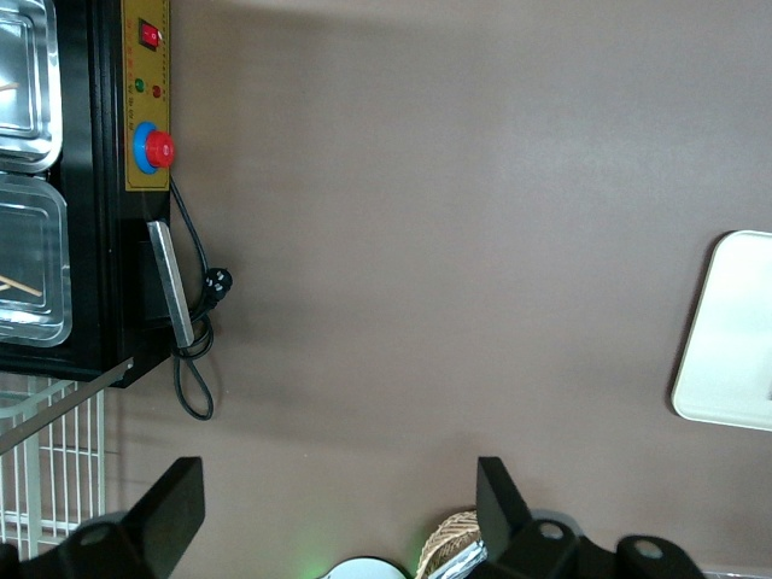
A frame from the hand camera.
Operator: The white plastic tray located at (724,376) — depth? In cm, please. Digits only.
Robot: 60.8
